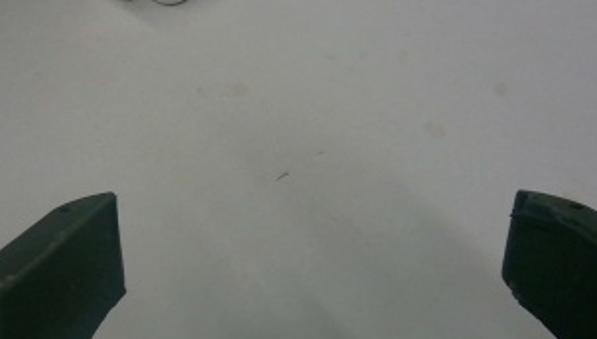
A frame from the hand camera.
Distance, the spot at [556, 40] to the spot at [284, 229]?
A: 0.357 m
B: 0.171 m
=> B
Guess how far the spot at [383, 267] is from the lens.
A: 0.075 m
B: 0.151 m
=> B
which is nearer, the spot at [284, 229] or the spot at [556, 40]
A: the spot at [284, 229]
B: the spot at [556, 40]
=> A
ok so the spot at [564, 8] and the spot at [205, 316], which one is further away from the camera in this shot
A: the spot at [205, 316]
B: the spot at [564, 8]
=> B
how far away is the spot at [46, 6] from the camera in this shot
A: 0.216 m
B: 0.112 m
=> A
